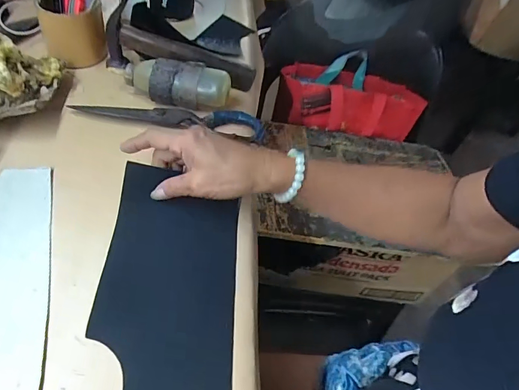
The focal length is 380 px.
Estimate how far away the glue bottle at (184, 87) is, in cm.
45.8
